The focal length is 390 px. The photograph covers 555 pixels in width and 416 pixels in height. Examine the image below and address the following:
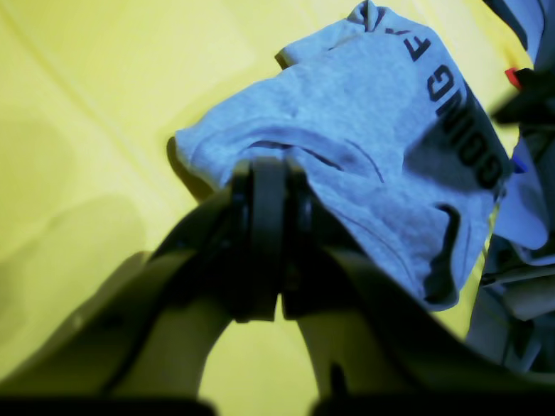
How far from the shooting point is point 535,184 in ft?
4.470

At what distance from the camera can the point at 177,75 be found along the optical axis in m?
0.218

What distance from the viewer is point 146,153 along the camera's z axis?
7.55 inches

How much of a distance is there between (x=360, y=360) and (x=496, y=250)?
1744mm

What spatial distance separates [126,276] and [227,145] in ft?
0.278

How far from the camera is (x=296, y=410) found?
0.199m

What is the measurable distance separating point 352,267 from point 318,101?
19.5 cm

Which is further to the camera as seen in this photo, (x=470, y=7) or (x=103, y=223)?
(x=470, y=7)

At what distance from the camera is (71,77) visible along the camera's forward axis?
0.179 meters

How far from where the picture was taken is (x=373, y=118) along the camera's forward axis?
0.903 feet

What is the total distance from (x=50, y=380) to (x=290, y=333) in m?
0.172

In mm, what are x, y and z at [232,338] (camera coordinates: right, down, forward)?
(-23, 65, 193)

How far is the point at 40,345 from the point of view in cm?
14.4

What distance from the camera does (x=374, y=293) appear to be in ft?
0.231

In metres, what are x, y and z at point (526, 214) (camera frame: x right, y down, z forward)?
(0.783, 0.019, 1.253)

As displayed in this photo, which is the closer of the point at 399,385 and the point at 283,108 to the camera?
the point at 399,385

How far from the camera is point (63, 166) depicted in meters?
0.166

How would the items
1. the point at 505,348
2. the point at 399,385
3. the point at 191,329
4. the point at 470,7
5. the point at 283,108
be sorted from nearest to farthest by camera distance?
the point at 399,385 → the point at 191,329 → the point at 283,108 → the point at 470,7 → the point at 505,348

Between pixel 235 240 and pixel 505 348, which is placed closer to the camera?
pixel 235 240

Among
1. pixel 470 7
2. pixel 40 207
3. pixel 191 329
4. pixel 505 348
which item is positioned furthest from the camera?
pixel 505 348

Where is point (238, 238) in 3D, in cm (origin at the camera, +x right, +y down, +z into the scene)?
(-1.0, 0.8, 9.4)

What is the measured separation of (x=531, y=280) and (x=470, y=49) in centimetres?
123.2

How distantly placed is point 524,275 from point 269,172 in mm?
1621
